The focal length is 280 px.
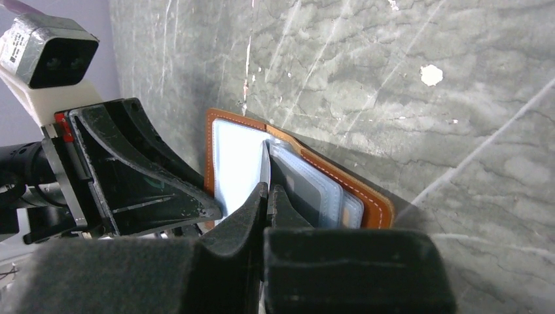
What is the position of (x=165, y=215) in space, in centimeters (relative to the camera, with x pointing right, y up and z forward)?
(-9.2, -4.7, 22.1)

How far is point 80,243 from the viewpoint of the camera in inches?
1.32

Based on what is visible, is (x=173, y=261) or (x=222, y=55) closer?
(x=173, y=261)

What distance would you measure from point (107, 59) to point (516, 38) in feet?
2.189

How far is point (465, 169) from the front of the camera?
92mm

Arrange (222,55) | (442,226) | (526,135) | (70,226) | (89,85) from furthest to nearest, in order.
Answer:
(70,226)
(89,85)
(222,55)
(442,226)
(526,135)

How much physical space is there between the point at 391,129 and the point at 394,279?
0.090 metres

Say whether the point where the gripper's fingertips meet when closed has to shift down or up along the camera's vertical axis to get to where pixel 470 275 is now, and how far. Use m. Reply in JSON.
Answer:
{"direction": "down", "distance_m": 0.023}

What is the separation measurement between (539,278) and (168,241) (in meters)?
0.104

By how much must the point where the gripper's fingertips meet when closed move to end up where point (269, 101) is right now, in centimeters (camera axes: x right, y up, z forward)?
(-0.2, 5.1, 2.3)

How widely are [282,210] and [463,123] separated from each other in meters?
0.066

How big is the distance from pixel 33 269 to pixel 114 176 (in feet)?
0.667

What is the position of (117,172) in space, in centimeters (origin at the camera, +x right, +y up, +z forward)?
(-12.3, -1.2, 21.0)

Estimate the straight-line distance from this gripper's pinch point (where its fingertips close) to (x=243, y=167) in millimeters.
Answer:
62

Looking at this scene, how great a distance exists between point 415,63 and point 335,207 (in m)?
0.073

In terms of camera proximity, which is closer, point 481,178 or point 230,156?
point 481,178

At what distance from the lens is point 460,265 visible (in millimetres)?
99

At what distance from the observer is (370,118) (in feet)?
0.386

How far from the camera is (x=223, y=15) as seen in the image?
0.647 feet

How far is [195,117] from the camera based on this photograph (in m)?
0.274

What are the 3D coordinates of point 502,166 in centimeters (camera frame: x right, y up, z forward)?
(6.6, -0.3, 8.4)

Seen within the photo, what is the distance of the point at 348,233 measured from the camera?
3.4 centimetres

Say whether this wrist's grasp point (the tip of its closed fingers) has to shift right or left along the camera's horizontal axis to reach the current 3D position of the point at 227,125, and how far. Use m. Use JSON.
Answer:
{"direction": "left", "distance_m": 0.035}

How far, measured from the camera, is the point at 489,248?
0.297 feet

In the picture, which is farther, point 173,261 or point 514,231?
point 514,231

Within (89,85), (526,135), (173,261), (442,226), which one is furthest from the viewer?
(89,85)

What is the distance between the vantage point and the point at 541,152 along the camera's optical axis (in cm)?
7.6
